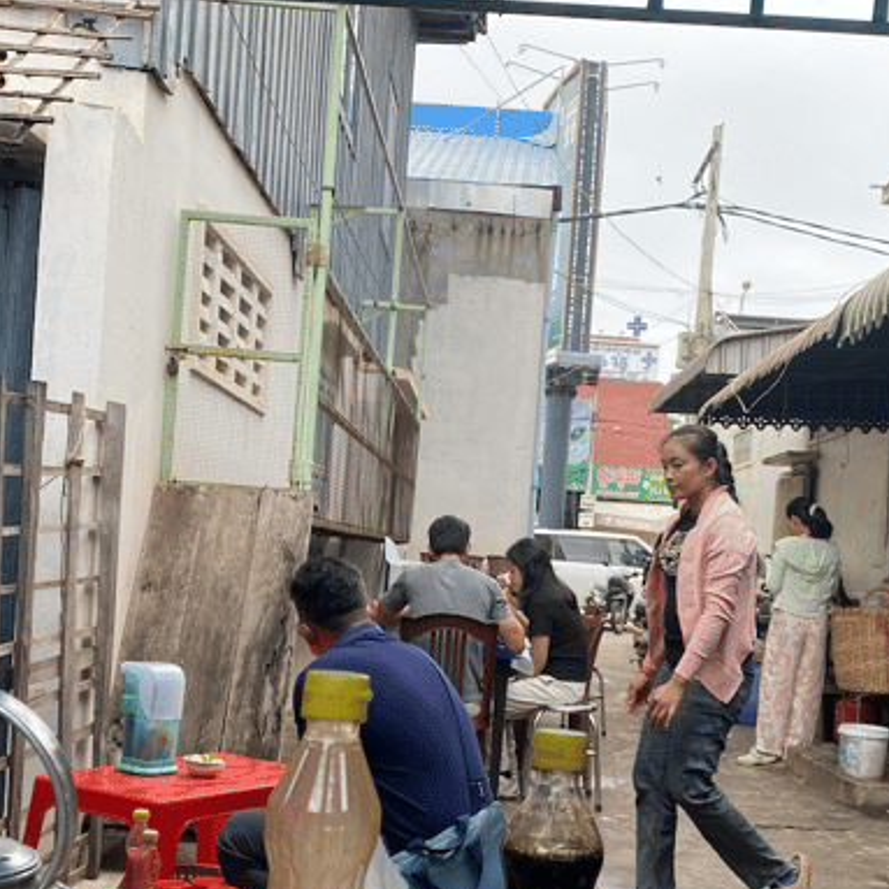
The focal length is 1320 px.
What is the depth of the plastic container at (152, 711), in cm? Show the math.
Endpoints: (154, 661), (149, 776)
True size ~ 36.6 cm
Apparent size = sqrt((154 - 149)**2 + (776 - 661)**2) = 115 px
Depth = focal length * true size / apparent size = 1320 * 36.6 / 115 = 420.1 cm
